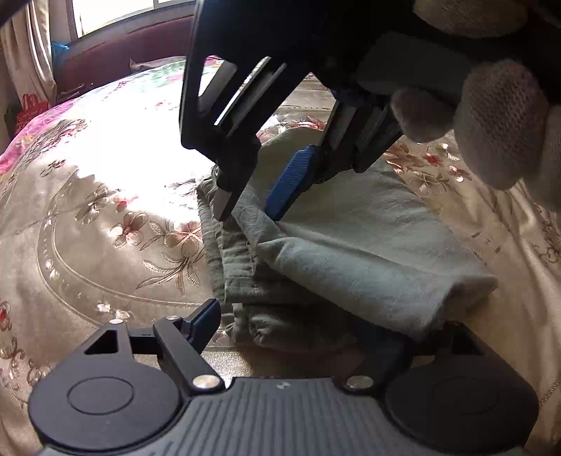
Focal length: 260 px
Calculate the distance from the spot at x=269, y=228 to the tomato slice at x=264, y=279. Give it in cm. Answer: I'd need a view that shows the tomato slice, and this one doesn't.
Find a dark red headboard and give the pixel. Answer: x=122, y=52
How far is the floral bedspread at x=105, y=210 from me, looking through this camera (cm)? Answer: 24.2 centimetres
